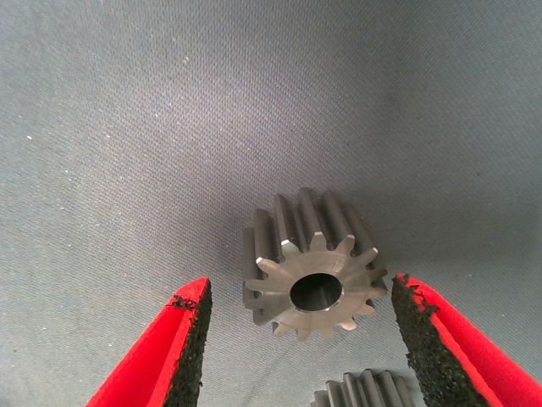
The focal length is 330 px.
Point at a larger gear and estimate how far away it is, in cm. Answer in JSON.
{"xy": [311, 294], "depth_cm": 9.5}
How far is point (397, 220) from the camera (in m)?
0.113
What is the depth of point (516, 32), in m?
0.085
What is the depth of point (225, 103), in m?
0.088
